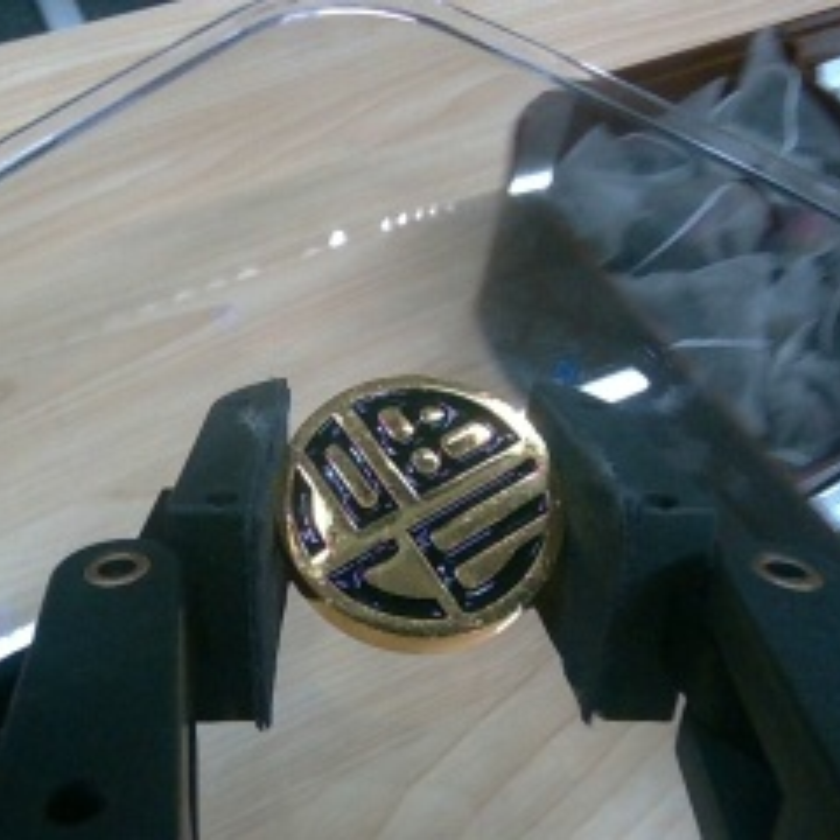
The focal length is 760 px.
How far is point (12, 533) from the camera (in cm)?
21.0
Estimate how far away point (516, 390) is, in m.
0.24
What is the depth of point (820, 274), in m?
0.20
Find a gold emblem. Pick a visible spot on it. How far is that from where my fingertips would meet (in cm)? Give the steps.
Where the fingertips would meet: at (400, 471), depth ≈ 11.4 cm
Gold emblem: at (421, 505), depth ≈ 8.9 cm
Forward = object depth − fingertip depth = 8.9 − 11.4 = -2.5 cm
Right of the fingertips ≈ 0.0 cm
Down from the fingertips ≈ 0.2 cm
Distance = √(forward² + right² + down²) = √((-2.5)² + 0.0² + 0.2²) = 2.5 cm
